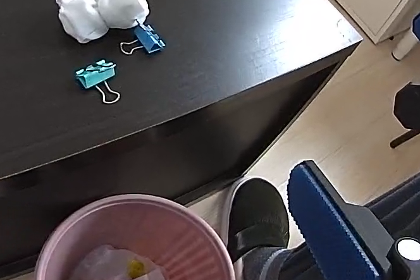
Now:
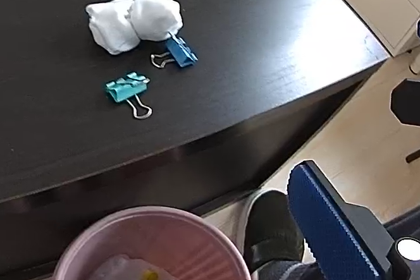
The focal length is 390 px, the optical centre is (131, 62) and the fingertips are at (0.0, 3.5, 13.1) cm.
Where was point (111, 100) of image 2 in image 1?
[81, 86]
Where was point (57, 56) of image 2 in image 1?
[28, 46]
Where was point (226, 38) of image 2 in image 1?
[195, 25]
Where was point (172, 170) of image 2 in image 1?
[150, 154]
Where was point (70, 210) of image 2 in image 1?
[48, 197]
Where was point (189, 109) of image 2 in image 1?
[158, 93]
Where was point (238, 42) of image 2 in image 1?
[207, 28]
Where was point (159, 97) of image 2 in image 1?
[128, 82]
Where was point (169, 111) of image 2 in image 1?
[138, 95]
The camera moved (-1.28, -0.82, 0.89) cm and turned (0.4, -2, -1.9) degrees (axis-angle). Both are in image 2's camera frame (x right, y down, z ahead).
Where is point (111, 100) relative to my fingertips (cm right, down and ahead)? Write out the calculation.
Same point in image 1: (81, 86)
Lens distortion: small
Corrected for the turn = (81, 86) rotated by (-0.4, 2, 1.9) degrees = (94, 87)
Parallax in x = 94 - 111 = -17 px
Pixels from centre = 94 - 131 = -37 px
Depth = (focal length * move right - pixels from centre * move ahead) / parallax = (390 * (-1.28) - (-37) * 0.89) / (-17) = (-499.2 - (-32.93)) / (-17) = -466.27 / (-17) = 27.4 cm
Right of the camera = (x - centre x) * depth / focal length = (111 - 131) * 27.4 / 390 = -1.4 cm
Down from the camera = (y - centre y) * depth / focal length = (100 - 62) * 27.4 / 390 = 2.7 cm
From the fingertips = (right, down, depth) - fingertips = (-1.4, 2.7, 27.4) - (0.0, 3.5, 13.1) = (-1.4, -0.8, 14.3) cm
Between the fingers? no
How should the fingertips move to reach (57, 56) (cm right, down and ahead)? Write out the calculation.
Same point in image 1: (28, 46)
Lens distortion: too large to triangulate
Estimated depth ~ 29.4 cm
Right of the camera = (x - centre x) * depth / focal length = (57 - 131) * 29.4 / 390 = -5.6 cm
Down from the camera = (y - centre y) * depth / focal length = (56 - 62) * 29.4 / 390 = -0.5 cm
From the fingertips = (right, down, depth) - fingertips = (-5.6, -0.5, 29.4) - (0.0, 3.5, 13.1) = (-5.6, -4.0, 16.3) cm
Between the fingers? no
